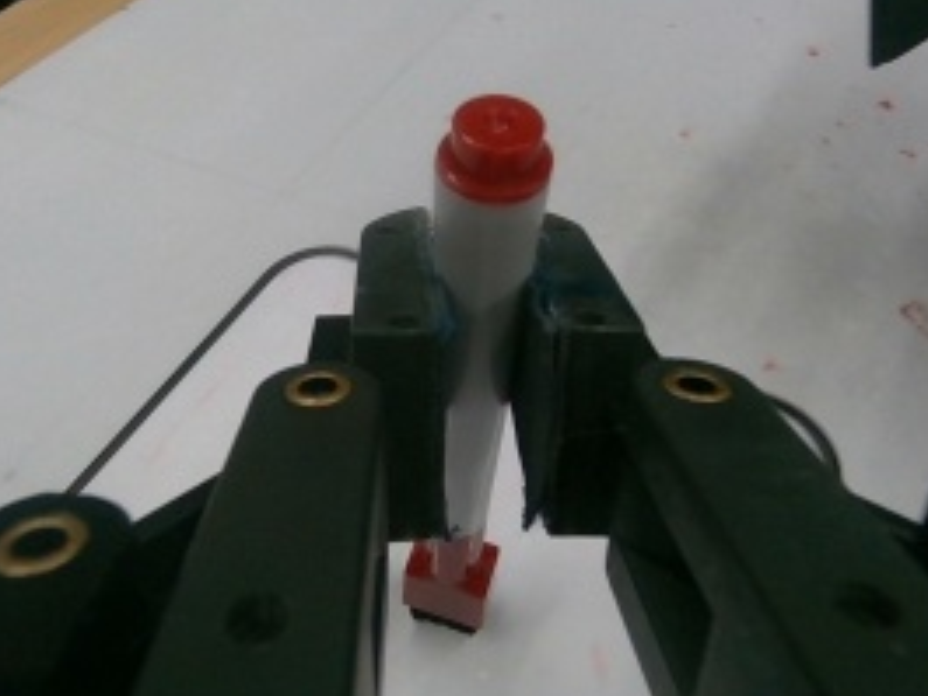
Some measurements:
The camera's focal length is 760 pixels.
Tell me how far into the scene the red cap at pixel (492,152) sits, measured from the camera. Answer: 8 cm
